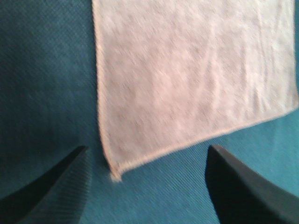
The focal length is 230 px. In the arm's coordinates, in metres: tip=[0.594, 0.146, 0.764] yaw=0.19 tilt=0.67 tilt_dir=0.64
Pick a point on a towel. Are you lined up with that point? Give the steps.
Towel: pixel (187, 79)
Going straight down, the gripper lands at: (111, 144)
Gap right in the picture: about 0.076 m
Gap up in the picture: about 0.044 m
Picture right, in the arm's axes = (cos(yaw), sin(yaw)) = (cos(0.19), sin(0.19)) = (0.982, 0.189)
Picture up, in the arm's axes = (-sin(yaw), cos(yaw)) = (-0.189, 0.982)
Move = gap right * picture right + gap up * picture up = 0.076 * (0.982, 0.189) + 0.044 * (-0.189, 0.982) = (0.066, 0.058) m
Goal = tip + move = (0.594, 0.146) + (0.066, 0.058) = (0.660, 0.204) m
Distance to move = sqrt(0.066^2 + 0.058^2) = 0.088 m
Lined up (within 0.02 m)? 0.088 >= 0.02, so no
